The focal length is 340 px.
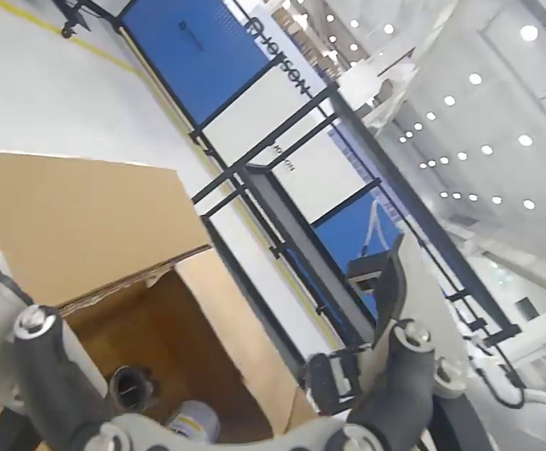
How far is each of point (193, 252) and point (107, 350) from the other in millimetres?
167

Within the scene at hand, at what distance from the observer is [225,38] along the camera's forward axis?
3172 mm

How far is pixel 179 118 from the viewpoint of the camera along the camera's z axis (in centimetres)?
338.5

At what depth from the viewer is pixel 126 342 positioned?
44.6cm

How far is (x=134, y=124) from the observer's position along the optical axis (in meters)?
2.45

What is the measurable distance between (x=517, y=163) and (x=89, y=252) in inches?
268.99

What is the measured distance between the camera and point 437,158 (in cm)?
612.0

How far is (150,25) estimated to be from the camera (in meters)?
3.29

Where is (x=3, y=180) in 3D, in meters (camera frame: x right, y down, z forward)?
(-0.191, -0.032, 0.218)

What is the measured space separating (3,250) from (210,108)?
3.35 meters

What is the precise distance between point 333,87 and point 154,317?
74.8cm

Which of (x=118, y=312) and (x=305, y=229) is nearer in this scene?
(x=118, y=312)

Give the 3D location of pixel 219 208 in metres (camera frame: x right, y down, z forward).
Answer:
(-0.230, -0.074, 1.447)

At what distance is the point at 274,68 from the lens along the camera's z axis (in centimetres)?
314.3

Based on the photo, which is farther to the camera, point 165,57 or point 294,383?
point 165,57

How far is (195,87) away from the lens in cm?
330.5

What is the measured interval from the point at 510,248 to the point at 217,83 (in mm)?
5548

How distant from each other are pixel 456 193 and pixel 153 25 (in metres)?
5.44

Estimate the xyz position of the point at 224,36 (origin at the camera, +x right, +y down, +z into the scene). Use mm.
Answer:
(-457, -1799, 3167)

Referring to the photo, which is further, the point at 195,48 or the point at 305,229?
the point at 195,48

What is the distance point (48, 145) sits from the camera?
1.52 metres

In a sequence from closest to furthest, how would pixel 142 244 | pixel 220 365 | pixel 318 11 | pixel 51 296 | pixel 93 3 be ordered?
pixel 51 296 < pixel 142 244 < pixel 220 365 < pixel 93 3 < pixel 318 11

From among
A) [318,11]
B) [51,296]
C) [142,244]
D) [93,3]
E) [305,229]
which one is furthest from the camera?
[318,11]
